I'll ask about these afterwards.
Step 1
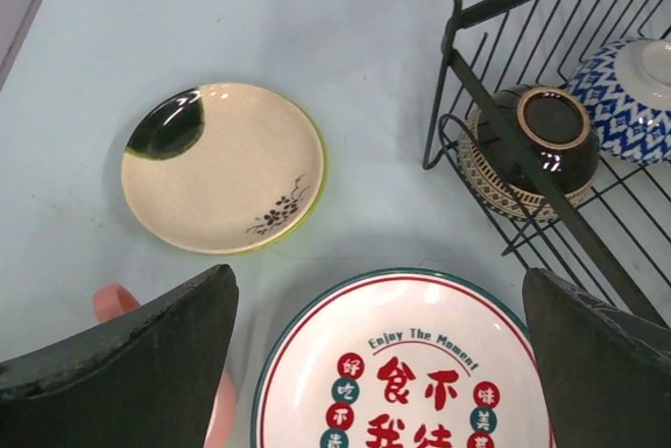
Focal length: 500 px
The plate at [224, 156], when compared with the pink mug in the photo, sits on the right.
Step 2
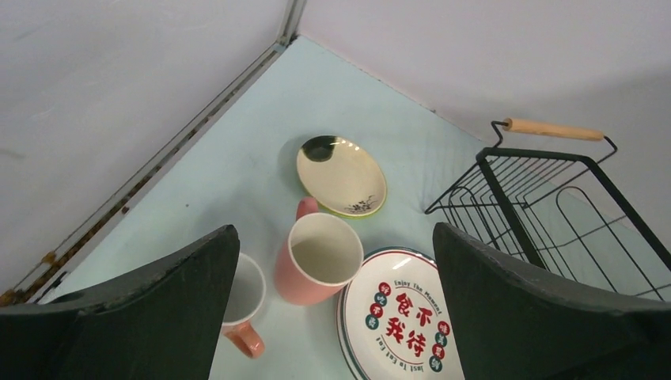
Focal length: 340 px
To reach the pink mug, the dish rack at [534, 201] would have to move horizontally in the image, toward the left.
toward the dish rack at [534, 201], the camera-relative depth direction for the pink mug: farther
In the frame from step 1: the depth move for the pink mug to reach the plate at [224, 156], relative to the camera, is farther
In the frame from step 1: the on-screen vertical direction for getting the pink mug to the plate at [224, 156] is up
